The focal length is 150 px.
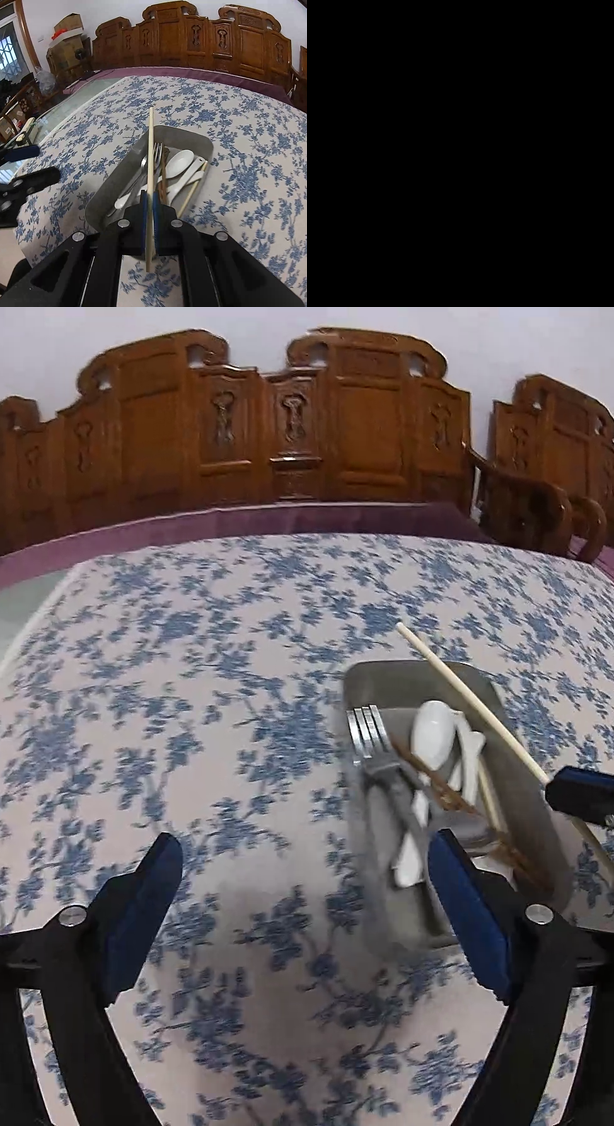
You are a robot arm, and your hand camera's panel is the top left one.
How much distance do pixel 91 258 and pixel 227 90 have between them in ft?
1.909

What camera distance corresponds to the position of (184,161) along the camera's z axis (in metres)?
0.241

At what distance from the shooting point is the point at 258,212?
178 millimetres

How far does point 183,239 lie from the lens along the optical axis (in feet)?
0.210

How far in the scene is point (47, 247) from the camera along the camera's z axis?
177mm

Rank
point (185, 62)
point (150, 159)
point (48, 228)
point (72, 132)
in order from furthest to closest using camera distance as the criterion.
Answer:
point (185, 62) → point (72, 132) → point (48, 228) → point (150, 159)

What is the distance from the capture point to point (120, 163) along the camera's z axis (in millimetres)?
223

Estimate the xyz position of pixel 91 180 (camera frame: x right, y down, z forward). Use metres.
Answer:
(-0.126, 0.054, 0.274)

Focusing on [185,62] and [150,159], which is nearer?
[150,159]

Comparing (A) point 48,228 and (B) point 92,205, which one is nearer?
(B) point 92,205

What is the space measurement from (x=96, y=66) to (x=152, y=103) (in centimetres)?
163.8

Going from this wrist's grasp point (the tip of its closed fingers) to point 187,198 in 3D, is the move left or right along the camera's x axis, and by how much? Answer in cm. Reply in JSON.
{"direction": "right", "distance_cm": 5.7}

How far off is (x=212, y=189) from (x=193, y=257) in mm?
191

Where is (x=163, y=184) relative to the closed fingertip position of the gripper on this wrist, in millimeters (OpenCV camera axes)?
(18, 6, 96)

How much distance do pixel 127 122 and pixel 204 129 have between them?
199mm

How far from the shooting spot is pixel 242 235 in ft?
0.531

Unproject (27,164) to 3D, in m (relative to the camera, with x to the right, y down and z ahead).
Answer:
(-0.424, 0.032, 0.352)

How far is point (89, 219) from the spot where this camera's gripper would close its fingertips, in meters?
0.107

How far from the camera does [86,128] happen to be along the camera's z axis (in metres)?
0.414

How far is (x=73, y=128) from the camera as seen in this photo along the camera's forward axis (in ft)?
1.383

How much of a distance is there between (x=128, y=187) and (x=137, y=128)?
6.49 inches

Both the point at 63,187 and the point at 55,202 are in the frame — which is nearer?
the point at 55,202

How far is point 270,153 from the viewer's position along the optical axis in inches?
9.77

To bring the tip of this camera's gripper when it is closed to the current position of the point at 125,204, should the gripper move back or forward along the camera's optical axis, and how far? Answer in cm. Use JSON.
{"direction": "forward", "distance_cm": 8.0}

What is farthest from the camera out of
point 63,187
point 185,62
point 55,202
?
point 185,62

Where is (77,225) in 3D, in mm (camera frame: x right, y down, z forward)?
(-134, 127, 208)

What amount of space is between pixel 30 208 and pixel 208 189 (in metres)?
0.395
